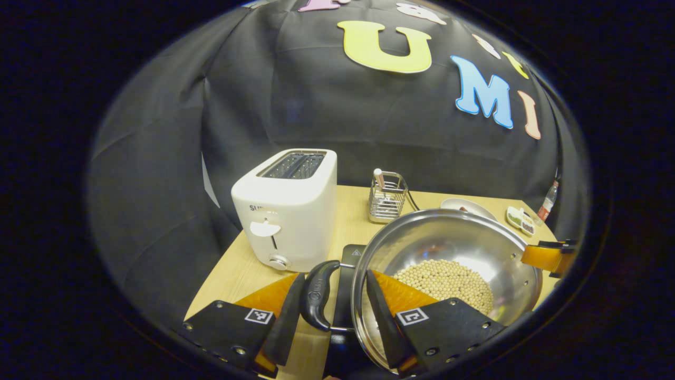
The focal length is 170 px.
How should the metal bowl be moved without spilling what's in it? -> Keep it level and move slowly.
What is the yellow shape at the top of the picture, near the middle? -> It is a yellow letter U.
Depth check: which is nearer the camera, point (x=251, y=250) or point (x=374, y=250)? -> point (x=374, y=250)
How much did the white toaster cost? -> Can't tell from the photo.
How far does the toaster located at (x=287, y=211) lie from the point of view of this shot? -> 187 millimetres
